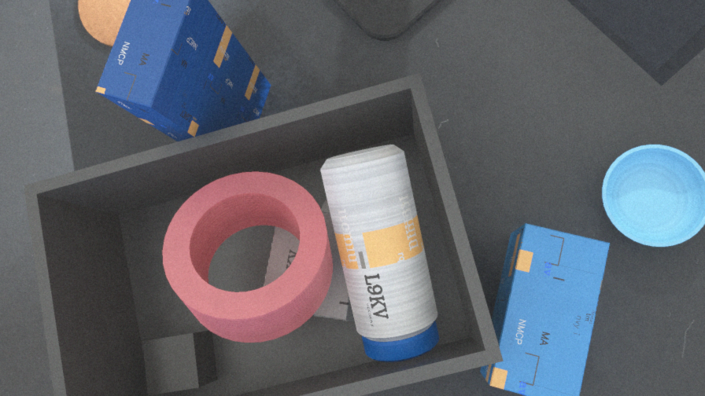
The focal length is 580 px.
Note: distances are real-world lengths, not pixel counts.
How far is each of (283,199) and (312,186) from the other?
111 mm

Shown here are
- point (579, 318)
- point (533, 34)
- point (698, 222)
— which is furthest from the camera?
point (533, 34)

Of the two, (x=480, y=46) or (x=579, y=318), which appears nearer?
(x=579, y=318)

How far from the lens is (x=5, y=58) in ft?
5.19

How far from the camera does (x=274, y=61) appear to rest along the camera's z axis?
0.55 meters

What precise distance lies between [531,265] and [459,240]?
0.07 meters

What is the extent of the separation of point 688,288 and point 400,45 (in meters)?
0.32

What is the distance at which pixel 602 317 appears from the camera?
0.48 m

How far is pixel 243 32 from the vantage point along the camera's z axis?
55.9cm

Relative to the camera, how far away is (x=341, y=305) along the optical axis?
1.423 ft

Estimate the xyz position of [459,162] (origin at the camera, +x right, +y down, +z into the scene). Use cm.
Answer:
(9.4, -3.2, 51.3)

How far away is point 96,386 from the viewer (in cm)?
43.6

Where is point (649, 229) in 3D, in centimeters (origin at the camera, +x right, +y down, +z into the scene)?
(24.4, 2.6, 48.0)

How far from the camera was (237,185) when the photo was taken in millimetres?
422

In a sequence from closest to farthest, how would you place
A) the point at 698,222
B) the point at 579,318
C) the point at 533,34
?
the point at 579,318
the point at 698,222
the point at 533,34

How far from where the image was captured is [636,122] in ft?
1.64

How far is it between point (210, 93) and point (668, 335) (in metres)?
0.41

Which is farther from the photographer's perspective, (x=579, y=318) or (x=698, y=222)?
(x=698, y=222)

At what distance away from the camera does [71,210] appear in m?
0.47

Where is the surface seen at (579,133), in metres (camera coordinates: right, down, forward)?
(0.196, -0.055, 0.505)

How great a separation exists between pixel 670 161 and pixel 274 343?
0.36 m

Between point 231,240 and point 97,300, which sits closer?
point 97,300

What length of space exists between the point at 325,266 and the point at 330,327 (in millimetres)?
120
